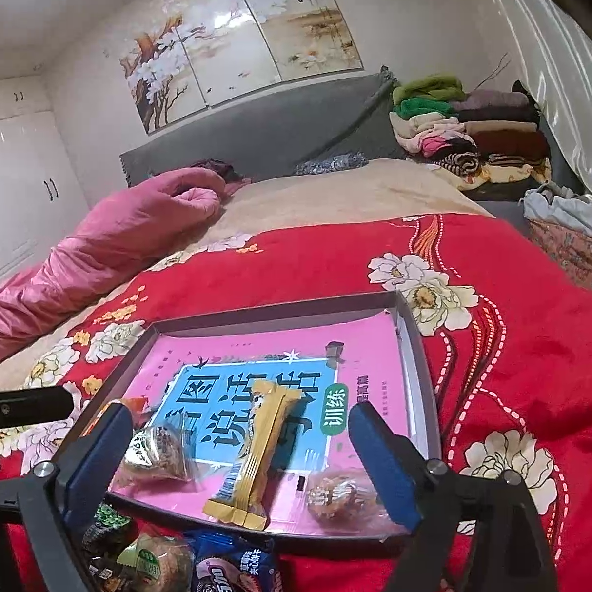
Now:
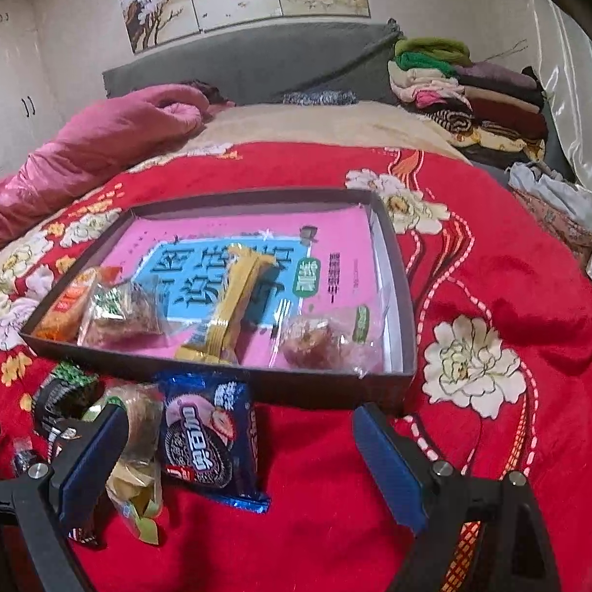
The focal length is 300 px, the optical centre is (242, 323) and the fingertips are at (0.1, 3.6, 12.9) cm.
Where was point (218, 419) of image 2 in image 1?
[245, 580]
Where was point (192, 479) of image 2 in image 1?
out of view
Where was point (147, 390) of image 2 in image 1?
[177, 547]
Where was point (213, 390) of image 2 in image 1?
[239, 555]
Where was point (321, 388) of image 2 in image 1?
[345, 544]
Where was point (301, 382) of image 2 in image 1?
[325, 542]
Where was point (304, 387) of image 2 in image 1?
[328, 547]
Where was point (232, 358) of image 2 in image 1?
[259, 511]
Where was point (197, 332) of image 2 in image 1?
[225, 479]
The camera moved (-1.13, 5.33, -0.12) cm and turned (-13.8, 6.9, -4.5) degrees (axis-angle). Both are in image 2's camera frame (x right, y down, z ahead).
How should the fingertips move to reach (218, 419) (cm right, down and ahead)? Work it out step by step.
In image 1: (245, 580)
Lens distortion: too large to triangulate
Estimated depth: about 13.7 cm
Right of the camera: about -1.1 cm
Down from the camera: about 4.6 cm
Offset = (right, down, depth) - fingertips = (-1.1, 4.6, 13.7) - (0.1, 3.6, 12.9) = (-1.2, 1.0, 0.8) cm
Between the fingers? maybe
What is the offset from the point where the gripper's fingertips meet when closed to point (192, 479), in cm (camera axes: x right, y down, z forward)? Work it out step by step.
In image 1: out of view, so can't triangulate
Estimated depth: about 13.8 cm
Right of the camera: about -2.6 cm
Down from the camera: about 8.0 cm
Offset = (right, down, depth) - fingertips = (-2.6, 8.0, 13.8) - (0.1, 3.6, 12.9) = (-2.7, 4.4, 0.9) cm
Between the fingers? no
